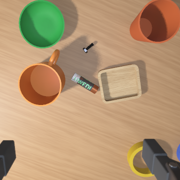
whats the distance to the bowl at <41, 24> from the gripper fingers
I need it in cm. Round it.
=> 35 centimeters
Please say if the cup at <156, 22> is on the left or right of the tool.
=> right
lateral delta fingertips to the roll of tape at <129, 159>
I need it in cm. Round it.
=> right by 14 centimeters
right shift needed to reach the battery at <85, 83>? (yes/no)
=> yes
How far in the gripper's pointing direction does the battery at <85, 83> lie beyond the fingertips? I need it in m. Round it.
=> 0.28 meters
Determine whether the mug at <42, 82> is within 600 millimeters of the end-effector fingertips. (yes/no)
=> yes
